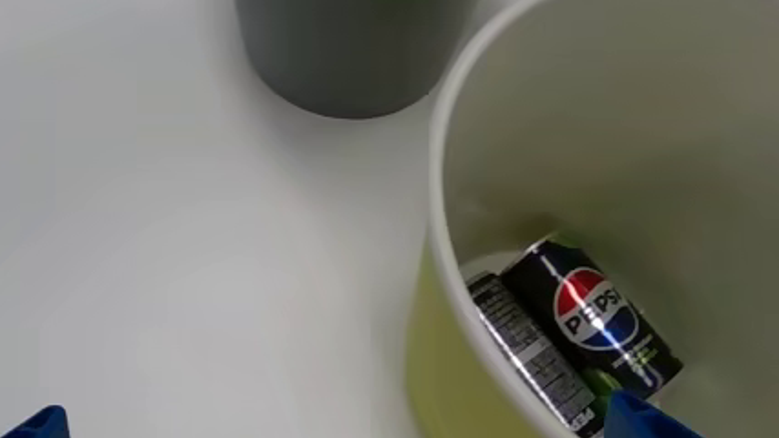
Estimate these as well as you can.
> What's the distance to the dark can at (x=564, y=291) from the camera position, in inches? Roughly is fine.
16 inches
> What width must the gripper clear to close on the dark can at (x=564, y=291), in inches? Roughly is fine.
2 inches
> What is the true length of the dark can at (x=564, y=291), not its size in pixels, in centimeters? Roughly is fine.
10 centimeters
